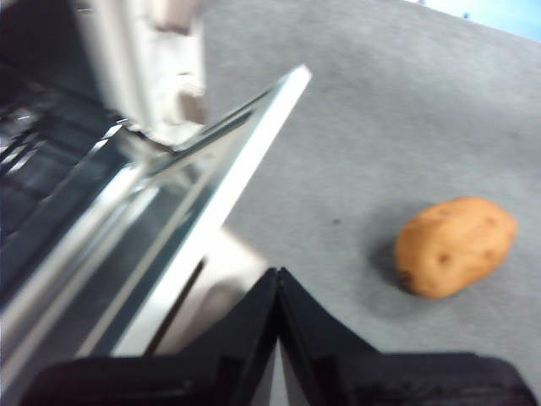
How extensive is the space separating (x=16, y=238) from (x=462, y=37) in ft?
1.709

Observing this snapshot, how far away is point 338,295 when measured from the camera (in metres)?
0.289

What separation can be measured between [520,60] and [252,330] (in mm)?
532

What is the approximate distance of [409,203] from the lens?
1.118 ft

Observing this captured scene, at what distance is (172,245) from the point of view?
129 millimetres

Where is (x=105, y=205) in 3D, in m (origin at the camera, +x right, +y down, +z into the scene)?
(-0.113, 0.001, 0.254)

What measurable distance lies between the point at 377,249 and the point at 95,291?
20.8cm

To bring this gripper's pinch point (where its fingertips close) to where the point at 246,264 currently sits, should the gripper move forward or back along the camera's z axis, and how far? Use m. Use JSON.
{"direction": "forward", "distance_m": 0.078}

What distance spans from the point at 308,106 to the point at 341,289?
196mm

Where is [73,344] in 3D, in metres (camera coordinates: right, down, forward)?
(-0.116, 0.081, 0.220)

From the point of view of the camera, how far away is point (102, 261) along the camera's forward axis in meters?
0.248

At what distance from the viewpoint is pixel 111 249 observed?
0.251m

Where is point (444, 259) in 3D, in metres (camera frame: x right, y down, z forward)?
(0.112, 0.037, 0.259)

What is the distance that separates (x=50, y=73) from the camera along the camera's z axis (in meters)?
0.251

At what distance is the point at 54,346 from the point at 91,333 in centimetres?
2.4

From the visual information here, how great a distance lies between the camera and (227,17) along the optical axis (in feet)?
1.528

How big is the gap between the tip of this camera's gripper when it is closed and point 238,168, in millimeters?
44

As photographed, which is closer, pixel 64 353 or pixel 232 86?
pixel 64 353

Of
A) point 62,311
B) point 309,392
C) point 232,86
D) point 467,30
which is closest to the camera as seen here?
point 309,392

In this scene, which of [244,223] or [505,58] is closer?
[244,223]

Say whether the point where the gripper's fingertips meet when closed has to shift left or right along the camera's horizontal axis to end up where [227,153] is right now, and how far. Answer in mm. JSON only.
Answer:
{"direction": "left", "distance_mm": 19}

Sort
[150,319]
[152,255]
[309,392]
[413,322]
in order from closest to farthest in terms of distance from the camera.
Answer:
[309,392], [150,319], [152,255], [413,322]

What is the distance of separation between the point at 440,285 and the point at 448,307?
4.1 centimetres

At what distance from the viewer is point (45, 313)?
9.03 inches

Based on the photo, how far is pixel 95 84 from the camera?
23.0 centimetres

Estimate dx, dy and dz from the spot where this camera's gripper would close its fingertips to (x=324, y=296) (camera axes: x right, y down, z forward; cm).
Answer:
(3.5, 4.0, 16.5)
